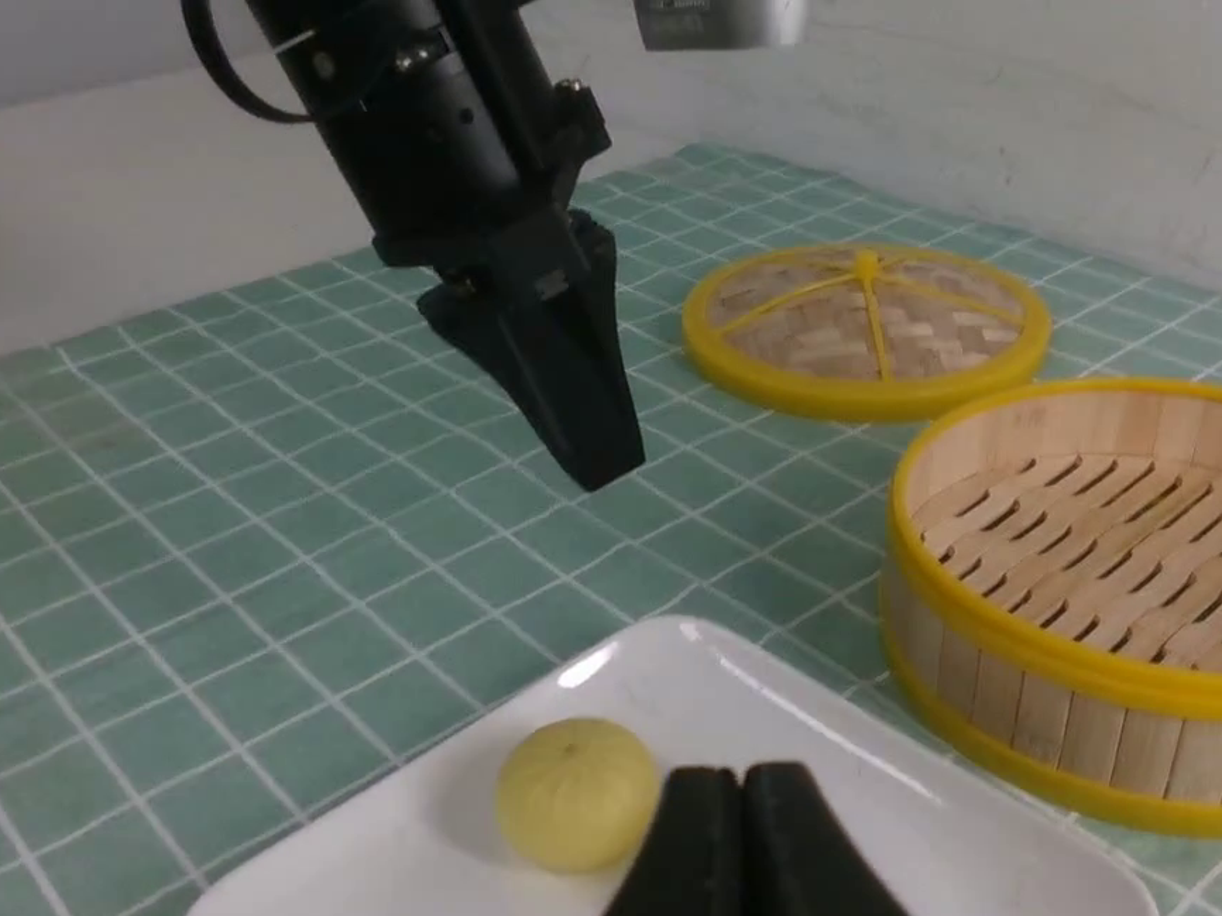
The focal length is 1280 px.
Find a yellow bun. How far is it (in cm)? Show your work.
Position in the image: (577, 791)
Opposite edges: (563, 874), (589, 717)
Span in the image = √((589 − 563)² + (874 − 717)²) = 159 px
Actual span ≈ 5.3 cm
Depth = focal length × actual span ÷ span in the image = 1280 × 5.3 ÷ 159 = 42.7 cm
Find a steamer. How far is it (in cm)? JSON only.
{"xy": [1166, 690], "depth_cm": 42.7}
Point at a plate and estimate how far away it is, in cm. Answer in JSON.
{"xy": [391, 904], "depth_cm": 43.8}
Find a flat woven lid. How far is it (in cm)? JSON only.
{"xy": [867, 325], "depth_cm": 77.9}
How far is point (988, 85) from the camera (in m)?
0.938
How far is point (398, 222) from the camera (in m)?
0.338
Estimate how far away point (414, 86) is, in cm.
31.1
